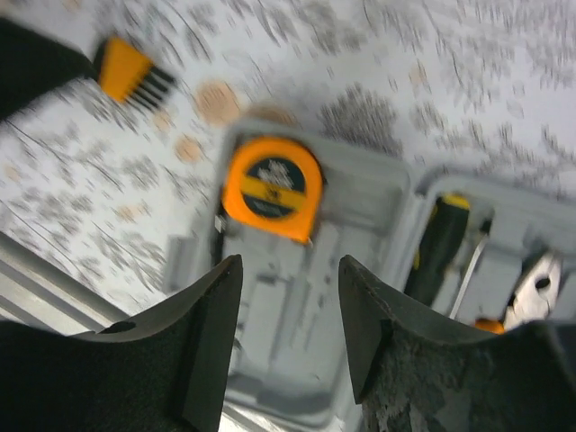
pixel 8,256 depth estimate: 285mm
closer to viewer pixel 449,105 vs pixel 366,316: pixel 366,316
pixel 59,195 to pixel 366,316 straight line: 265mm
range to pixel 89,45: 241mm
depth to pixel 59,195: 268mm
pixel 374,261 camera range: 237mm
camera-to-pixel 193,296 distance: 98mm
